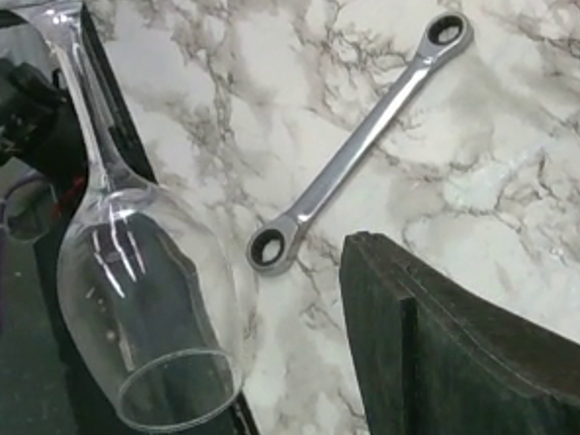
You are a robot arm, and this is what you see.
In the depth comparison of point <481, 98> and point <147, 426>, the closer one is point <147, 426>.
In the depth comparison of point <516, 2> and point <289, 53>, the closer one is point <516, 2>.
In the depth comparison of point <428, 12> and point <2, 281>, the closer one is point <428, 12>.
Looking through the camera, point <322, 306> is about 52.7 centimetres away.
